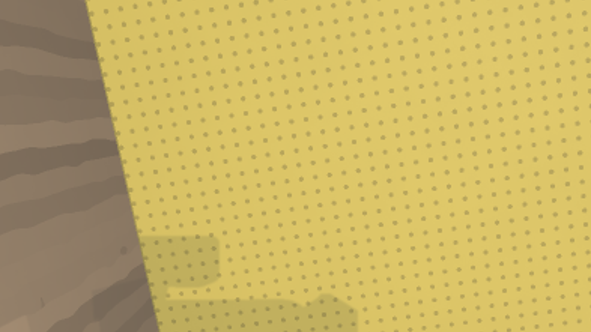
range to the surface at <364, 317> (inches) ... 13
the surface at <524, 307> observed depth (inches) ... 12
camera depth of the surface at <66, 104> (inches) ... 26
